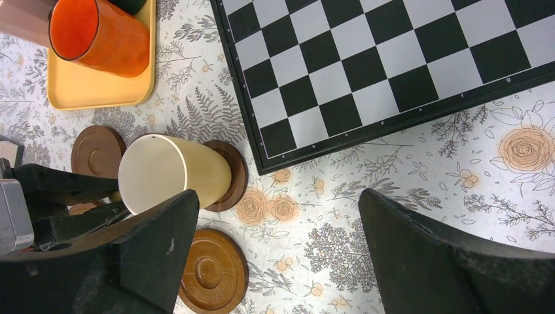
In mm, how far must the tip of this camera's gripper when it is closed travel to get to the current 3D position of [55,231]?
174

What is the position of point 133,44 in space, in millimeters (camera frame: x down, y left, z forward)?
(-151, 191, 366)

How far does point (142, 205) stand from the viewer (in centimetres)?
27.4

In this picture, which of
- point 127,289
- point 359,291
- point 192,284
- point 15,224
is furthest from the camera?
point 192,284

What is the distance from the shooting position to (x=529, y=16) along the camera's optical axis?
234 mm

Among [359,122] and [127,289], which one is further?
[359,122]

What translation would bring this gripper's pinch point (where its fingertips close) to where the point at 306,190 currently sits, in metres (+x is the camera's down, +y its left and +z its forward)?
(0.015, -0.031, 0.171)

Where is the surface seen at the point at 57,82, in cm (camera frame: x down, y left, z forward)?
(-13.0, 37.2, 46.6)

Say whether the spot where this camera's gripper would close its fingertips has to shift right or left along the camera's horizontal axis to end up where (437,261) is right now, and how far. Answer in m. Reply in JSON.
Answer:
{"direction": "right", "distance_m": 0.043}

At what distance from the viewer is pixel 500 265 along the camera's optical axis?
0.054m

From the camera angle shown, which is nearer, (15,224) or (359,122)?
(15,224)

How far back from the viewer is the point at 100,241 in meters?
0.080

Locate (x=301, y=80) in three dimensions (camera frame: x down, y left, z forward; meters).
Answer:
(-0.085, -0.022, 0.302)

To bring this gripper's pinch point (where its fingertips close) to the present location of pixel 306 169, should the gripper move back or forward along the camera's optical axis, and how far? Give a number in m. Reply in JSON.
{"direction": "forward", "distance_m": 0.172}

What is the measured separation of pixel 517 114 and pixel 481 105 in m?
0.029

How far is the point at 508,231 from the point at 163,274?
0.292 meters

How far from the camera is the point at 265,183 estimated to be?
1.109 feet

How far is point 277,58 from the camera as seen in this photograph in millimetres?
311

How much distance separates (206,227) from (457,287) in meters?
0.335

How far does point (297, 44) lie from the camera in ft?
0.995

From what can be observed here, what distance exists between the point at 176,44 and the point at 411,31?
0.295m

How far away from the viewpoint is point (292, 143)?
305 millimetres

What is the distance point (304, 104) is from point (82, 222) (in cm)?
22.9

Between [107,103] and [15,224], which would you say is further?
[107,103]

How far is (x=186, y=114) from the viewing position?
1.244 ft

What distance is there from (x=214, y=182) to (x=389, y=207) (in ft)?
0.716

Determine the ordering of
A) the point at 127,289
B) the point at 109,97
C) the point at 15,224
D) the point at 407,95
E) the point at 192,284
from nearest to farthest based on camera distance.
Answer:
the point at 127,289
the point at 15,224
the point at 407,95
the point at 192,284
the point at 109,97
